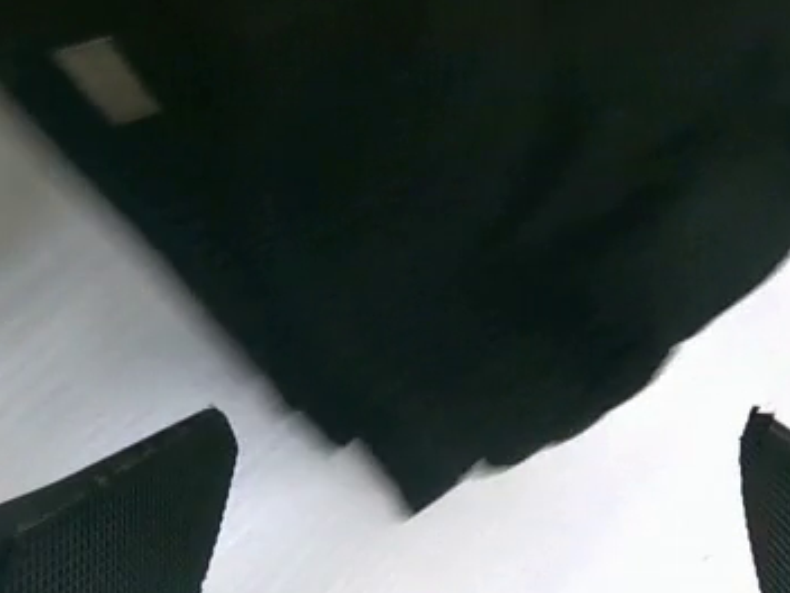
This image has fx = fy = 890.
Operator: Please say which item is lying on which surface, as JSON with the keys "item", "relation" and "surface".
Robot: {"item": "dark cloth", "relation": "on", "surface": "white surface"}
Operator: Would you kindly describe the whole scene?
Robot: A dark, nearly black piece of fabric with uneven edges is spread over a pale surface, and a small pale rectangular patch shows near its upper left. Two dark, textured gripper fingers come into view at the lower left and lower right. The picture is somewhat blurry.
Operator: What is the depth gap between the gripper fingertips and the small pale tag at (102, 75), along the approach direction only?
Robot: 61 mm.
Operator: how much further does the gripper need to advance to be level with the spot at (472, 75)
Robot: 80 mm.
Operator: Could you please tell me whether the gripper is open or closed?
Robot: It is open.
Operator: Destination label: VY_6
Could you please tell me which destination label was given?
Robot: The destination label given is VY_6.
